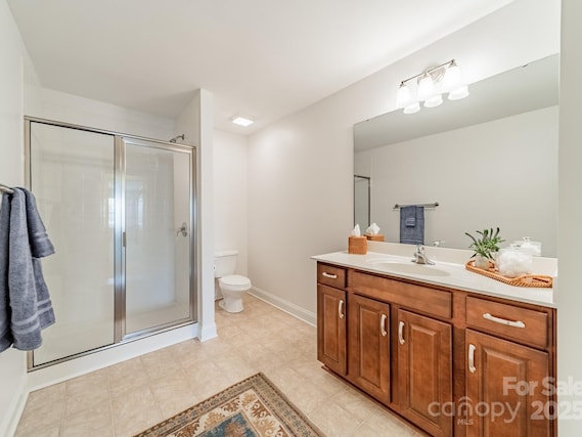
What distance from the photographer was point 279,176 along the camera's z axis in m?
3.00

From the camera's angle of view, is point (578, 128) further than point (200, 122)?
No

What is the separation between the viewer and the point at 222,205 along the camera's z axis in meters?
3.36

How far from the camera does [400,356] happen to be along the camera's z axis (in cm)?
135

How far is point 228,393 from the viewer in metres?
1.56

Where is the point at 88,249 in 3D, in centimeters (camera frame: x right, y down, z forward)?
(-215, 32, 234)

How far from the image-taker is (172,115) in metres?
2.85

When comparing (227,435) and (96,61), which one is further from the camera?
(96,61)

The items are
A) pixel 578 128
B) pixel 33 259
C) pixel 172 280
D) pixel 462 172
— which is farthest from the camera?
pixel 172 280

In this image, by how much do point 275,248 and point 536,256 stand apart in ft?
7.76

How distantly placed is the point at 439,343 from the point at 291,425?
3.12 ft

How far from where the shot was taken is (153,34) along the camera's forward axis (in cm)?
157

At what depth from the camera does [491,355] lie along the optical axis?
106 centimetres

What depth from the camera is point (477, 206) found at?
157 cm

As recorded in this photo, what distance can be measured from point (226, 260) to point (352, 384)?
2.07 meters

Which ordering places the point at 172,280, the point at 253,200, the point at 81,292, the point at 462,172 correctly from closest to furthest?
the point at 462,172, the point at 81,292, the point at 172,280, the point at 253,200

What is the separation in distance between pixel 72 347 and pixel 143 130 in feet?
7.73

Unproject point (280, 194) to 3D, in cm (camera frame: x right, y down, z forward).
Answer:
(-15, -31, 300)

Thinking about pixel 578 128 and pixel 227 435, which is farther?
pixel 227 435

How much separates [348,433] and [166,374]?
1.36m

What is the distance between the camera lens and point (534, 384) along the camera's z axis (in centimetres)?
95

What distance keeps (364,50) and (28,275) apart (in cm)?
244

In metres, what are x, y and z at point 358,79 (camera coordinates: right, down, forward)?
(0.61, -1.28, 2.16)
